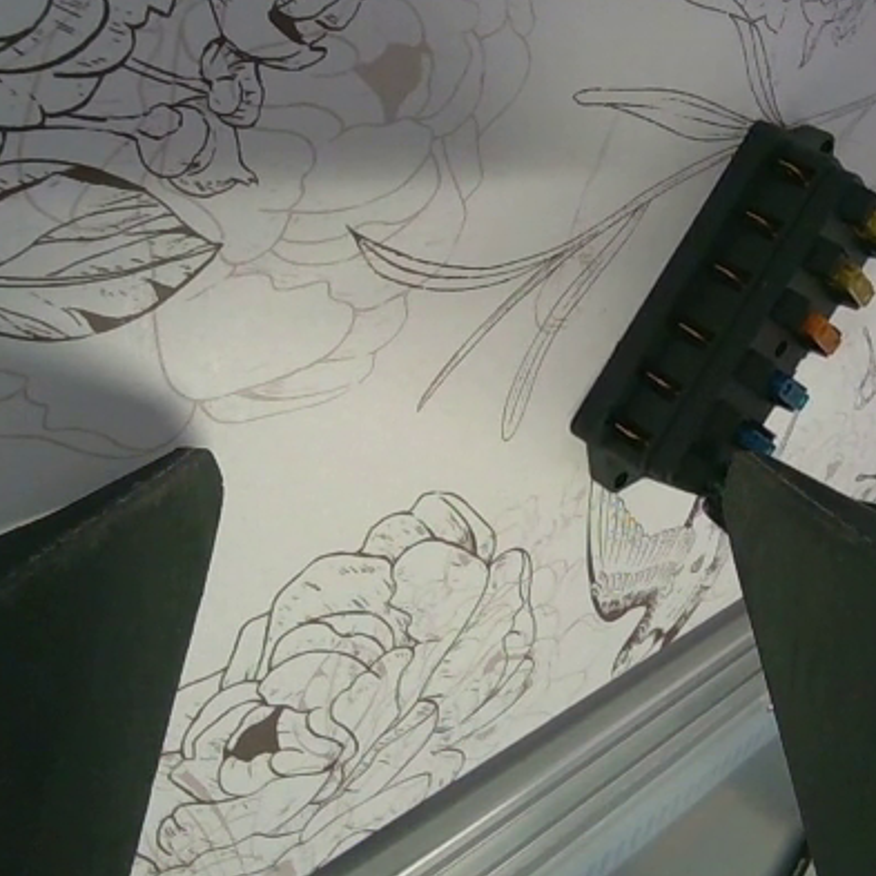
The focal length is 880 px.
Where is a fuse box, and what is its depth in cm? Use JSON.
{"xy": [712, 326], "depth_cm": 21.9}
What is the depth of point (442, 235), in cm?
17.1
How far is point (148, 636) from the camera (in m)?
0.12
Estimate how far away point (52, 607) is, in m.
0.09
